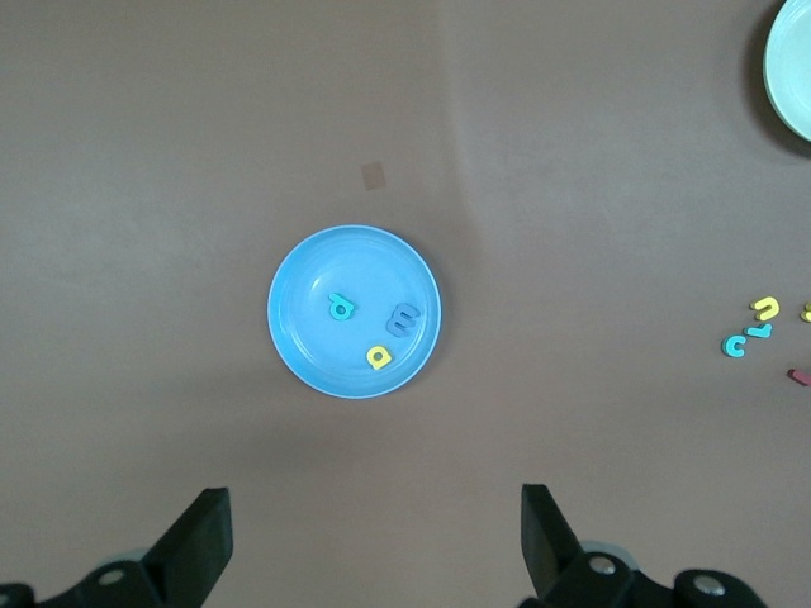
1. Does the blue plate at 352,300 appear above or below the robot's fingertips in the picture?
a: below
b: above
b
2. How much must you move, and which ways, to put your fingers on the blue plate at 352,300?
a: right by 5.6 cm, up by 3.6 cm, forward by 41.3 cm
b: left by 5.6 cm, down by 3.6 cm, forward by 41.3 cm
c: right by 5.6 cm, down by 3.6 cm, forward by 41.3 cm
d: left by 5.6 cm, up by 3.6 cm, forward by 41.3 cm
d
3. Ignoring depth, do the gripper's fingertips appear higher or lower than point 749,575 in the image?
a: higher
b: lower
a
